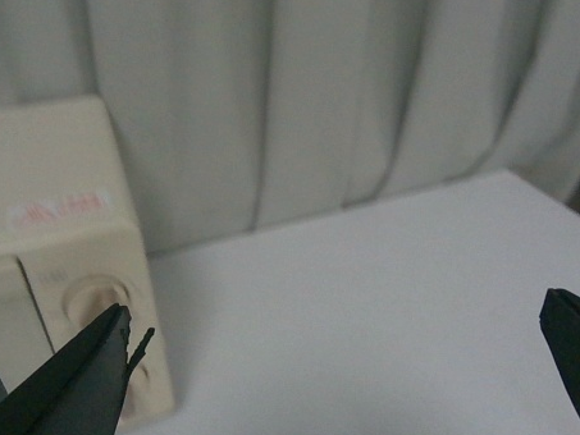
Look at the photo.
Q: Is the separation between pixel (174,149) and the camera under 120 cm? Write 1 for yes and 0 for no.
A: 1
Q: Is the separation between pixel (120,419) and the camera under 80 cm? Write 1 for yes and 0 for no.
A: 1
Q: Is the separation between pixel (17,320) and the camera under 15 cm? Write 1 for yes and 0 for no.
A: 0
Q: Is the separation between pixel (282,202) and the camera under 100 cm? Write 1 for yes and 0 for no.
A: 1
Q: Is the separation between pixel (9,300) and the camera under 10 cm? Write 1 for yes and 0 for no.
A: 0
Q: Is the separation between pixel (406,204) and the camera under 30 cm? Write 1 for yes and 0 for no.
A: 0
